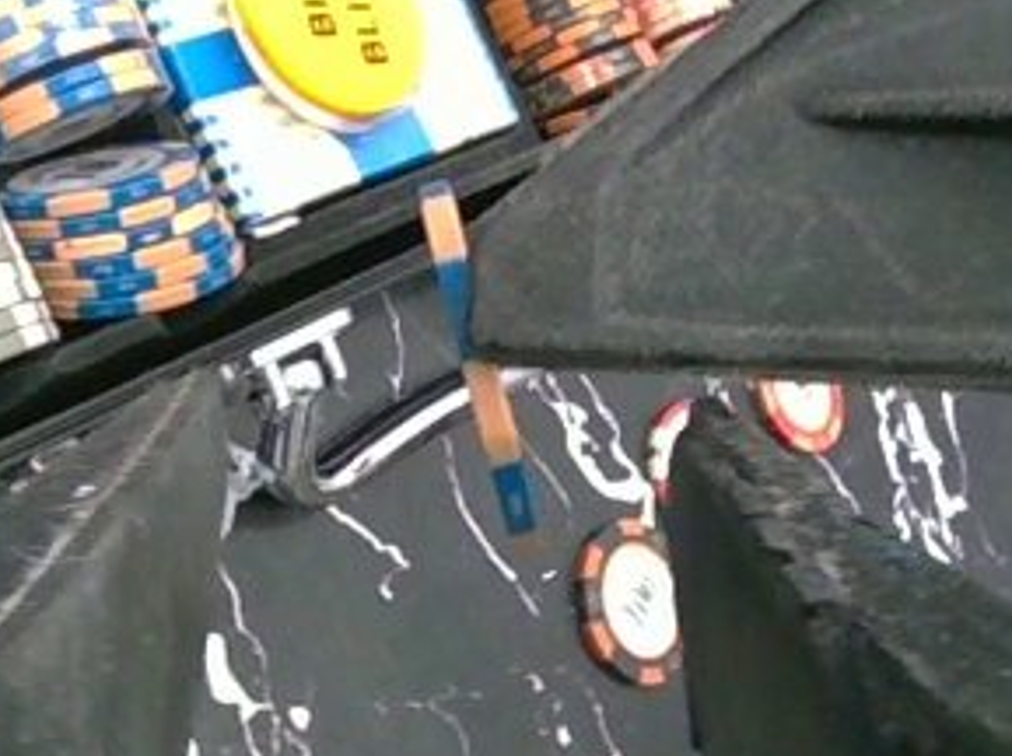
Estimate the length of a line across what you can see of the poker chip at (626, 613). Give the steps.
Physical size ≈ 3.8 cm
Endpoints: (613, 524), (637, 683)
Size in pixels = √((637 - 613)² + (683 - 524)²) = 161 px
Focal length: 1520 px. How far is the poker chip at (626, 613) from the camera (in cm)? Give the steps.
Distance = focal length × physical size / size in pixels = 1520 × 3.8 / 161 = 35.9 cm
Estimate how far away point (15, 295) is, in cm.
23.1
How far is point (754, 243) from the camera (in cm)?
13.5
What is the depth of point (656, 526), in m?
0.388
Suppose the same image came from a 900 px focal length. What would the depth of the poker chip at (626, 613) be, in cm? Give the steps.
Distance = focal length × physical size / size in pixels = 900 × 3.8 / 161 = 21.2 cm
